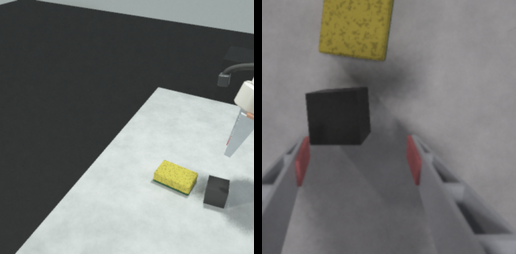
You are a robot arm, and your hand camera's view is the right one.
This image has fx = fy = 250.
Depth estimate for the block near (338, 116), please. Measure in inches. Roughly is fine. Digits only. 9
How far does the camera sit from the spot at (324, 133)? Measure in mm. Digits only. 227
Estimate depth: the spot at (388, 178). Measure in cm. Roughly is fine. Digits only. 28
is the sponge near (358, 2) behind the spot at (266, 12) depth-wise No
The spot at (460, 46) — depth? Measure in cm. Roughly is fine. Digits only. 24
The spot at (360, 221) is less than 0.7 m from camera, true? Yes
